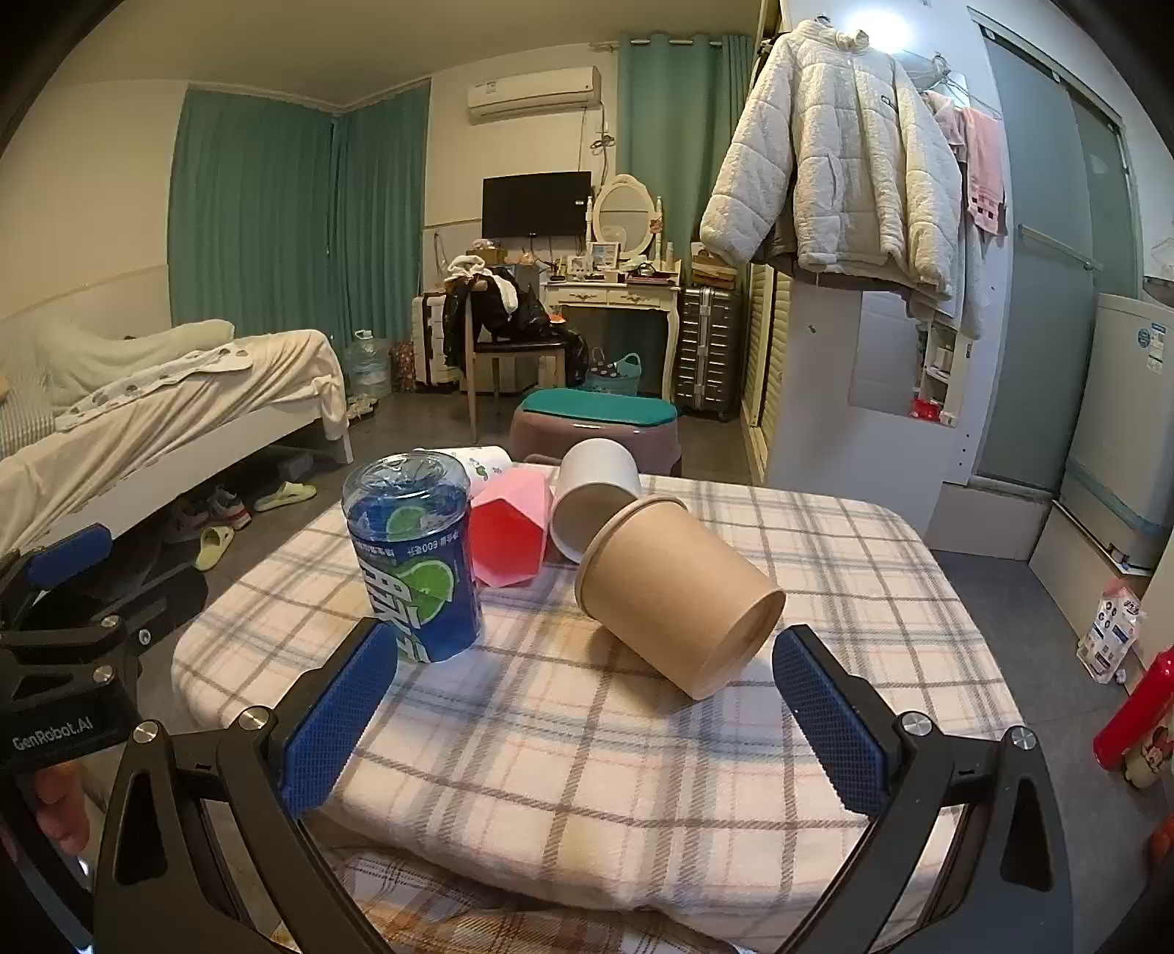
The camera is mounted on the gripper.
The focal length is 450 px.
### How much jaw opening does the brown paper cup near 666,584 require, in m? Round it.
0.07 m

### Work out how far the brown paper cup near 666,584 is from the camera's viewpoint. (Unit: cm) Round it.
21 cm

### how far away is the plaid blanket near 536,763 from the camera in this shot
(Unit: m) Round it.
0.19 m

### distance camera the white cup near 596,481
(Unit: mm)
309 mm

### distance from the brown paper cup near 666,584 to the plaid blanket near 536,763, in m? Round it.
0.11 m

